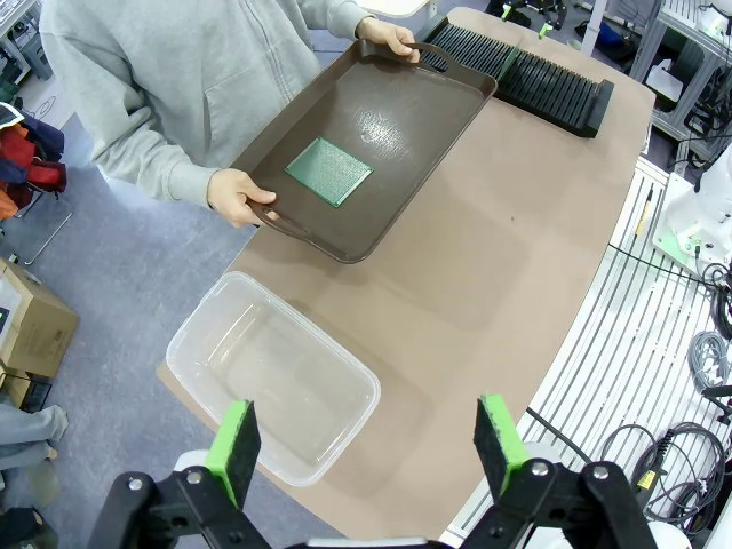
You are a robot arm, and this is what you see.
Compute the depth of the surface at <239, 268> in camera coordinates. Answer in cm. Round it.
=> 77cm
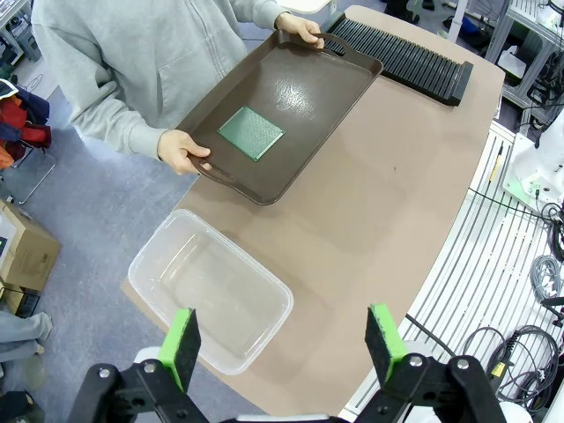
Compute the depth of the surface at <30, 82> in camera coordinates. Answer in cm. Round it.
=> 251cm
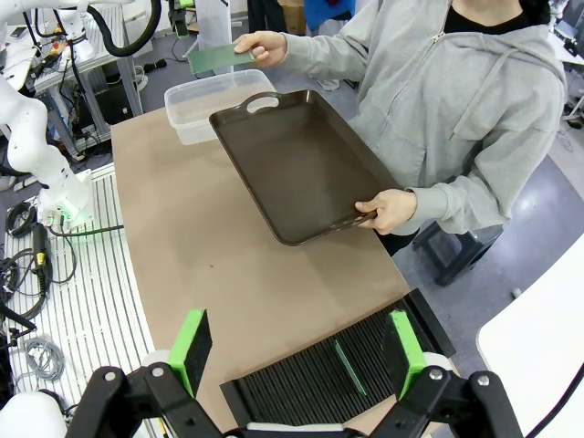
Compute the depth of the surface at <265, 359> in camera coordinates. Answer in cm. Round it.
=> 65cm
